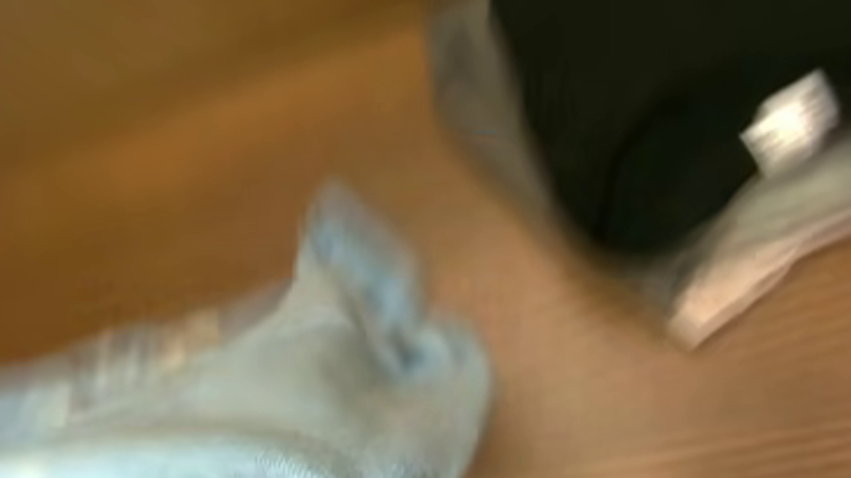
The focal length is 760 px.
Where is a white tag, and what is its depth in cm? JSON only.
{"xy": [796, 119], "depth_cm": 35.9}
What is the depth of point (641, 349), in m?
0.49
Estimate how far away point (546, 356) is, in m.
0.51
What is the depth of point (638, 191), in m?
0.40
